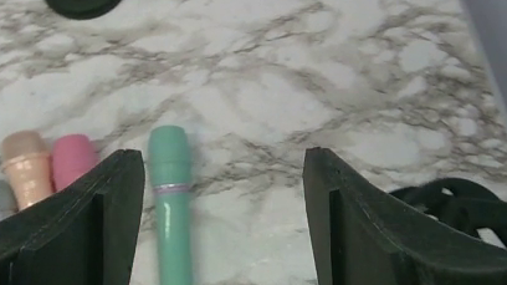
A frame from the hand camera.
### To line up the gripper with the beige microphone located at x=25, y=154, which way, right or left, should the beige microphone located at x=25, y=154 be moved in the camera's view?
A) left
B) right
B)

### With the gripper at the image centre, which of its sides is less likely to bump the pink microphone located at x=75, y=156, right or left?
A) right
B) left
A)

